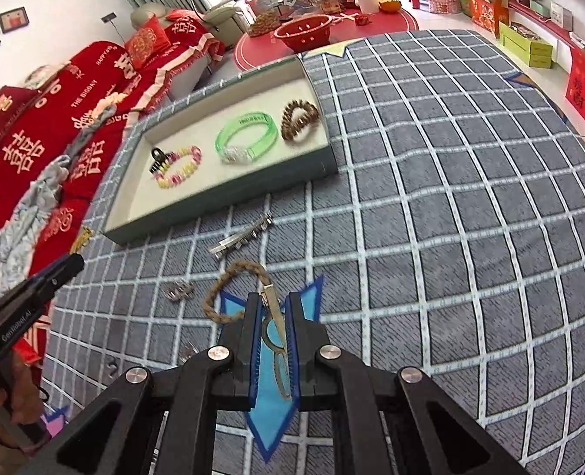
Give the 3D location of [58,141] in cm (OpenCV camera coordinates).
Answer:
(-133.5, -56.1, 102.6)

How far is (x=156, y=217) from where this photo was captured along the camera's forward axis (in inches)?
10.00

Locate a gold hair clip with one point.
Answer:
(275,329)

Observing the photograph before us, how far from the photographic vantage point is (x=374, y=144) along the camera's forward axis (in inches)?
9.14

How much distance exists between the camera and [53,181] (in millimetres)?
773

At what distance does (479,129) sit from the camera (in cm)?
19.8

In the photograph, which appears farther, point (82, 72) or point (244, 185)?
point (82, 72)

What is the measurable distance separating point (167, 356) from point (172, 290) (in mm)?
63

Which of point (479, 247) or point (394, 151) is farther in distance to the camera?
point (394, 151)

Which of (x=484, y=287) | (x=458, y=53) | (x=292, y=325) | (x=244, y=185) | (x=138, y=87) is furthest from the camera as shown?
(x=138, y=87)

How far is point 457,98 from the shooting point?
22.4 centimetres

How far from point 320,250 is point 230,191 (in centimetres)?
10.0

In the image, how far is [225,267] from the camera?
0.225 m

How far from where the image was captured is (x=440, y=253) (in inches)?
6.52

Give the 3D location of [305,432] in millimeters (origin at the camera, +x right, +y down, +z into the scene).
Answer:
(11, 127, 140)

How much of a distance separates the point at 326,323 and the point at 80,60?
232.4 cm

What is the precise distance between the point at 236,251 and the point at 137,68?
2.230m

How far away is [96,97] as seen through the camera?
4.153 ft
